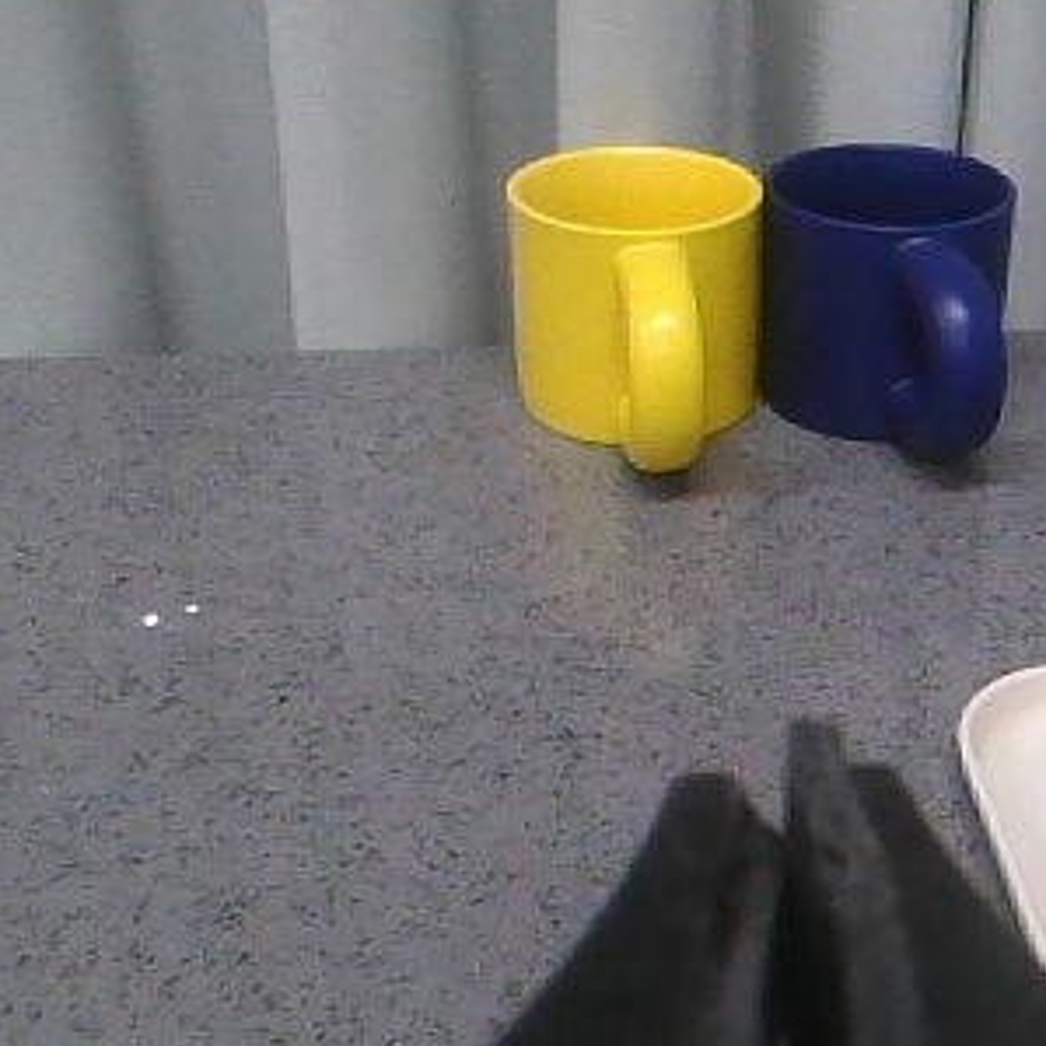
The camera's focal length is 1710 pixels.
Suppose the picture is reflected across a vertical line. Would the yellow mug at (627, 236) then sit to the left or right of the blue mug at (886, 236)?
right
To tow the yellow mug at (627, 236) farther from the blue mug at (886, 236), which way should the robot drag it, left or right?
left
